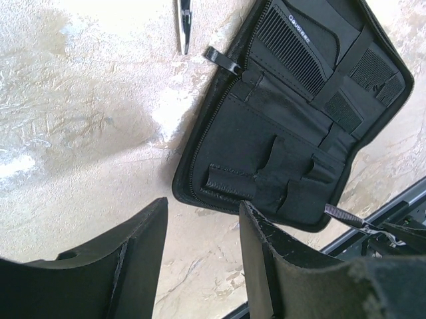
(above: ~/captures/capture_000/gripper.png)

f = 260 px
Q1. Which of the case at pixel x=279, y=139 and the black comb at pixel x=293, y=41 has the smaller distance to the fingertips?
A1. The case

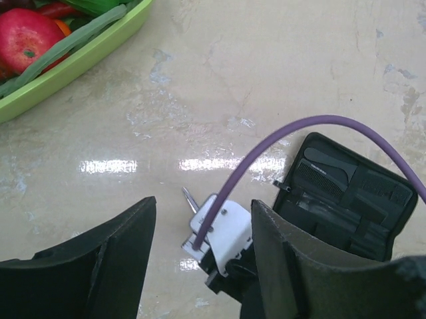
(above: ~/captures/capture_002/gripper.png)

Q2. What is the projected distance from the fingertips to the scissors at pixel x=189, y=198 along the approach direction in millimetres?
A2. ~142mm

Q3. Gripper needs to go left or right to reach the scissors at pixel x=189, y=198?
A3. Left

